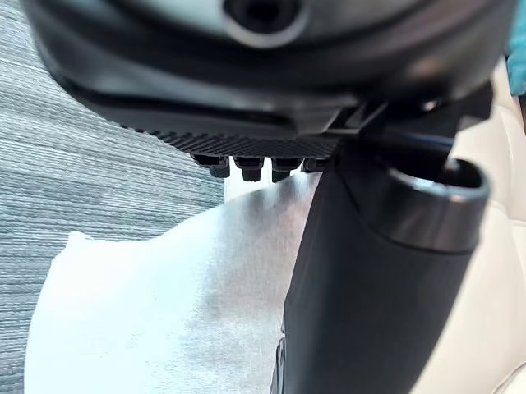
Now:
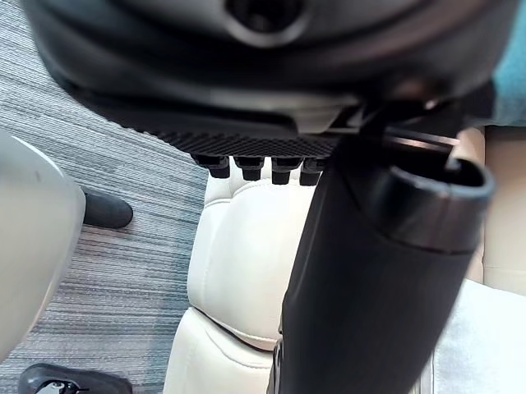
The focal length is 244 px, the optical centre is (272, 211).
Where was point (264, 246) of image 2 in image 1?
hidden
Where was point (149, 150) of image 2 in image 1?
[141, 168]
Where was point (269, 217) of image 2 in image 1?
hidden
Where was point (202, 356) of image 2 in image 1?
out of view
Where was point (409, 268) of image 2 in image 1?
on the gripper
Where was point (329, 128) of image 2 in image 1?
on the gripper
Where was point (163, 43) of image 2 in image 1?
on the gripper
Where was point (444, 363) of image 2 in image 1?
out of view
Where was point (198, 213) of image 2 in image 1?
hidden
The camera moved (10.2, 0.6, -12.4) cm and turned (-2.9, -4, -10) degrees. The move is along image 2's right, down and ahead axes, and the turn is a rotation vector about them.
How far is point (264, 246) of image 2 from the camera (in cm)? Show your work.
Match in image 1: hidden, so can't triangulate
Depth by eye ≈ 28.8 cm
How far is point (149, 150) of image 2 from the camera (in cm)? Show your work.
Match in image 1: (141, 168)
Lens distortion: small
Corrected for the turn = (141, 168) rotated by (2.9, 4, 10) degrees = (171, 137)
Shift in x = 171 - 149 = 22 px
Pixels from centre = 171 - 272 = -101 px
Depth = (focal length × move right - pixels from centre × move ahead) / shift = (244 × 10.2 - (-101) × (-12.4)) / 22 = (2488.8 - 1252.4) / 22 = 1236.4 / 22 = 56.2 cm
